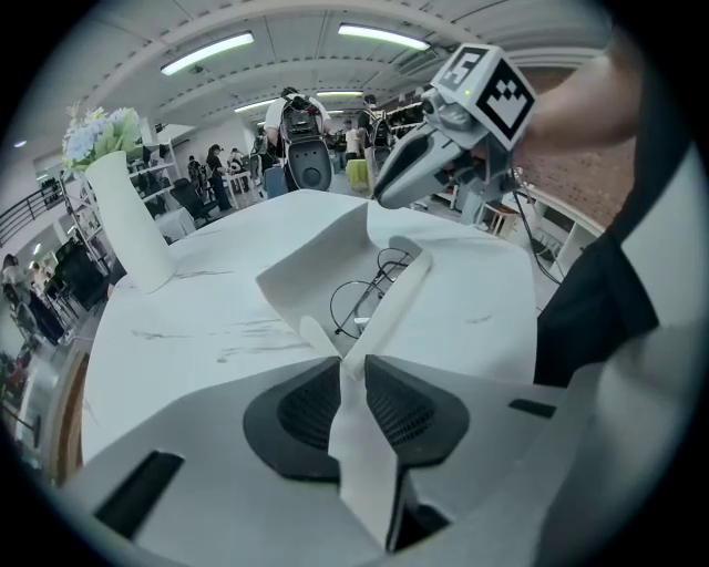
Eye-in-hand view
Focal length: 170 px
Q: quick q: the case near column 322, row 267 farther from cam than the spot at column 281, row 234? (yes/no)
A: no
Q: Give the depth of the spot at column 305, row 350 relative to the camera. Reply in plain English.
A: The image puts the spot at column 305, row 350 at a depth of 12.8 cm.
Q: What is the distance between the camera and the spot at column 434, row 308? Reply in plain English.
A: From where the picture was taken, the spot at column 434, row 308 is about 15.7 cm away.
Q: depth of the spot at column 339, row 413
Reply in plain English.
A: From where the picture was taken, the spot at column 339, row 413 is about 9.6 cm away.
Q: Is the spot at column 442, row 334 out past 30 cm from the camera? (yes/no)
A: no
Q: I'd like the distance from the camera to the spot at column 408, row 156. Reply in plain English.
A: Along the camera's viewing axis, the spot at column 408, row 156 is 16.7 cm out.
